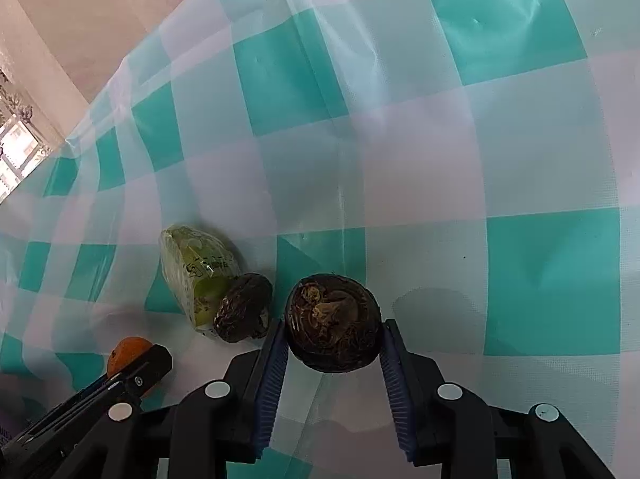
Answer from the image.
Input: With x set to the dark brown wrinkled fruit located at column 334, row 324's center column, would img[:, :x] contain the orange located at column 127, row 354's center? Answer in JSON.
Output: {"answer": "yes"}
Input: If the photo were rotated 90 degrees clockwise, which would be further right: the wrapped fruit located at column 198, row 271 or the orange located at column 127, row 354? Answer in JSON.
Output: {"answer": "the wrapped fruit"}
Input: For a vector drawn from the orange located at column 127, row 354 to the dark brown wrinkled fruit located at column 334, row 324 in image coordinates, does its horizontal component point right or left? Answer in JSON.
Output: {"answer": "right"}
